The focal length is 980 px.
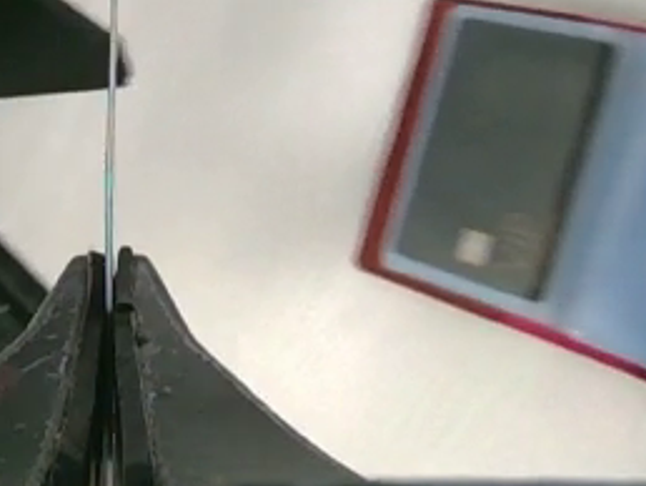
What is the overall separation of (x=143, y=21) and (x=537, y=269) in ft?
0.697

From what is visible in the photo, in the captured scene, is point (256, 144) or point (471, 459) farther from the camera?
point (256, 144)

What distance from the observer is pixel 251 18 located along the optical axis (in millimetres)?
407

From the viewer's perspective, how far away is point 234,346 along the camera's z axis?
40.3cm

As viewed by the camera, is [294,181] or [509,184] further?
[294,181]

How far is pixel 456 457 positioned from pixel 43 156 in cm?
24.4

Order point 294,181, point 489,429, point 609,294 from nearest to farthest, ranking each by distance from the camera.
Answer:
1. point 609,294
2. point 489,429
3. point 294,181

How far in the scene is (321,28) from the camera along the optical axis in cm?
38.9

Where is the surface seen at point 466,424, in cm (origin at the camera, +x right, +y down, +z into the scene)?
(4.6, 6.0, 35.1)

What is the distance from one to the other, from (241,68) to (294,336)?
0.370 feet

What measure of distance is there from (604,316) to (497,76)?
0.278ft

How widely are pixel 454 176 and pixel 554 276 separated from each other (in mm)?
47

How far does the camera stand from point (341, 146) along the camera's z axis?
38.2 cm

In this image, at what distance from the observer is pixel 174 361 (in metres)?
0.099

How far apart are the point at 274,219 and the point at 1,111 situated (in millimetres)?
184

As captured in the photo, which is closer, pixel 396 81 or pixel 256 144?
pixel 396 81

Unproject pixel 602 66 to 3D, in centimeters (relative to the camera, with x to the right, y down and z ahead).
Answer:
(8.6, -5.6, 32.6)

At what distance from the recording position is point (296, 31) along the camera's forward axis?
395mm

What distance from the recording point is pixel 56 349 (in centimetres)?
10.0

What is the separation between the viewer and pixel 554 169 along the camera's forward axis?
0.332 metres

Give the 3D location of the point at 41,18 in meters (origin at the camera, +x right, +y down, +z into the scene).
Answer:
(-0.073, -0.058, 0.244)

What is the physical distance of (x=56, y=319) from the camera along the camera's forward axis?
0.359ft

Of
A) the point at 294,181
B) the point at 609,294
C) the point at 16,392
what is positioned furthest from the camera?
the point at 294,181
